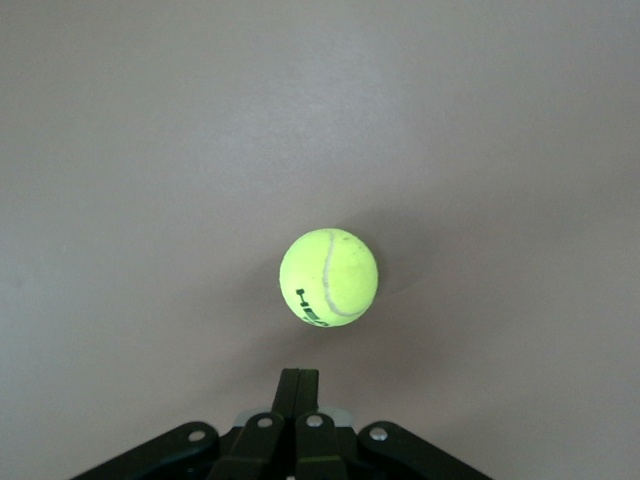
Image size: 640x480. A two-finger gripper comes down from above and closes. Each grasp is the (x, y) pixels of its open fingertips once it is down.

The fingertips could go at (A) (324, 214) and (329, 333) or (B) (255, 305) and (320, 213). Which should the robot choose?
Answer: A

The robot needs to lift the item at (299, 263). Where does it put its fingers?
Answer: [[266, 275], [392, 275]]

